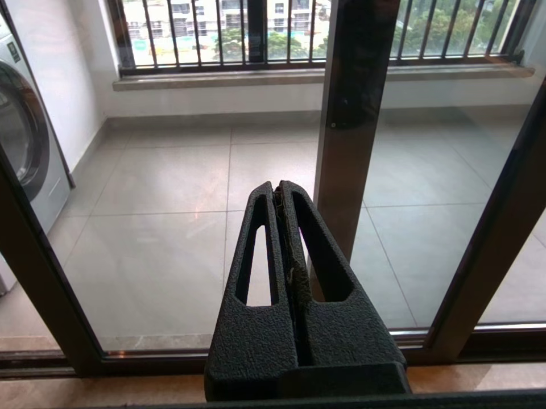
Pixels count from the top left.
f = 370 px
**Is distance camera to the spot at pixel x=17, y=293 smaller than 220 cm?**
yep

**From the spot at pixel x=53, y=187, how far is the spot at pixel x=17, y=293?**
It's about 81.7 cm.

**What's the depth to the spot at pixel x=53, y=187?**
Roughly 63.9 cm.

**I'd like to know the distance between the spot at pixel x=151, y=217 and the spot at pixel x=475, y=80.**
Best guess: 60.3 cm.

